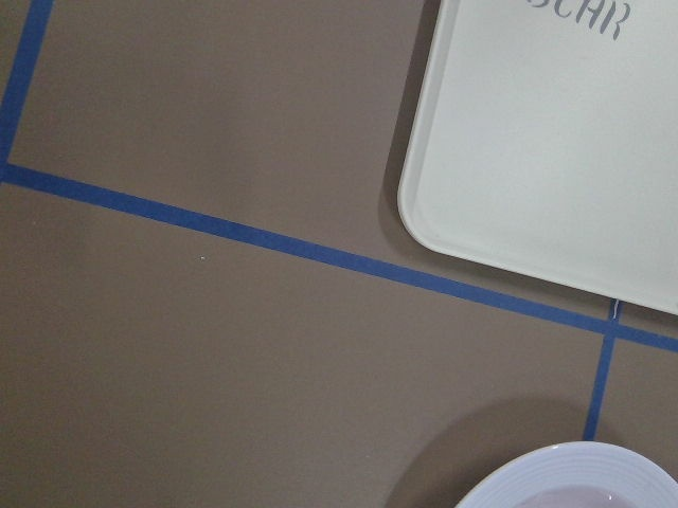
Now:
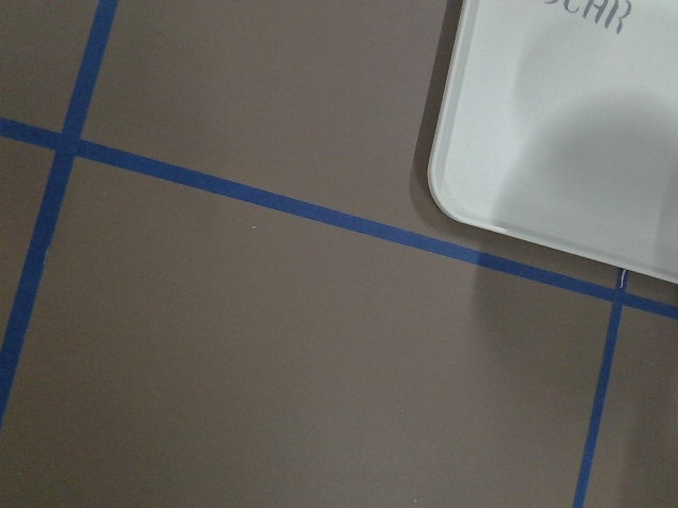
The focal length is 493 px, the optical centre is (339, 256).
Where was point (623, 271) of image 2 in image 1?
[616, 302]
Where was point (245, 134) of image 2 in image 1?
[193, 156]
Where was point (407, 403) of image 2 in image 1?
[373, 448]
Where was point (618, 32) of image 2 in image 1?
[614, 38]
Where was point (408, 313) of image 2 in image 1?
[375, 350]
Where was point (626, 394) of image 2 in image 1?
[618, 434]
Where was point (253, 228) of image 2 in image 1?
[202, 258]
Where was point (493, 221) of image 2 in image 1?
[471, 250]
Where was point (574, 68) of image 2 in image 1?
[565, 78]
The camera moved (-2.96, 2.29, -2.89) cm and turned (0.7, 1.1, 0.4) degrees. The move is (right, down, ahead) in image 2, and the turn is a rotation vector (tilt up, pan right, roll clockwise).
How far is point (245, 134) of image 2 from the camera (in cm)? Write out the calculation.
Match in image 1: (193, 156)
Lens distortion: small
With the camera's turn undone = (193, 156) rotated by (-0.7, -1.1, -0.4) degrees = (182, 163)
Parallax in x = 182 − 245 = -63 px
Pixels from centre = 182 − 339 = -157 px
Depth = (focal length × move right − pixels from centre × move ahead) / parallax = (493 × (-2.96) − (-157) × (-2.89)) / (-63) = (-1459.28 − 453.73) / (-63) = -1913.01 / (-63) = 30.4 cm
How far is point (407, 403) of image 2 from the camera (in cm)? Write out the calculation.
Match in image 1: (373, 448)
Lens distortion: small
With the camera's turn undone = (373, 448) rotated by (-0.7, -1.1, -0.4) degrees = (365, 455)
Parallax in y = 455 − 403 = 52 px
Pixels from centre = 455 − 256 = 199 px
Depth = (focal length × move down − pixels from centre × move ahead) / parallax = (493 × 2.29 − 199 × (-2.89)) / 52 = (1128.97 − (-575.11)) / 52 = 1704.08 / 52 = 32.8 cm
